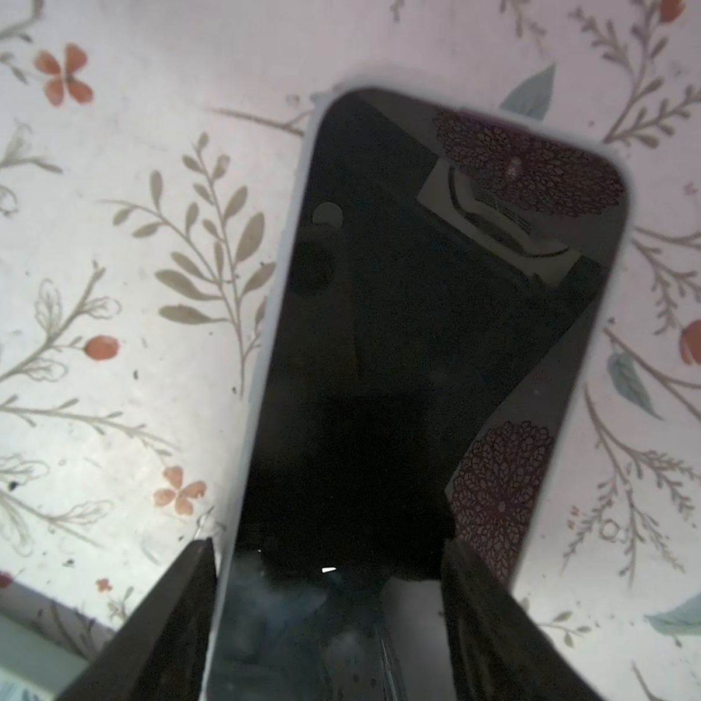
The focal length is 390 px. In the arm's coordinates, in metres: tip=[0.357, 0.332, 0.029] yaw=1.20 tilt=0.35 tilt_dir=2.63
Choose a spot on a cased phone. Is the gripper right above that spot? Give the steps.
Cased phone: at (430, 364)
Where the gripper would land: (325, 537)
Gap right in the picture ≈ 0.027 m
Gap up in the picture ≈ 0.044 m
Picture right, in the arm's axes = (cos(yaw), sin(yaw)) = (cos(1.20), sin(1.20)) = (0.362, 0.932)
Picture up, in the arm's axes = (-sin(yaw), cos(yaw)) = (-0.932, 0.362)
Move = gap right × picture right + gap up × picture up = 0.027 × (0.362, 0.932) + 0.044 × (-0.932, 0.362) = (-0.031, 0.041) m
Target = tip + move = (0.357, 0.332) + (-0.031, 0.041) = (0.326, 0.373) m
Length of the move = √((-0.031)² + 0.041²) = 0.051 m
Lined up (within 0.02 m)? 0.051 ≥ 0.02, so no
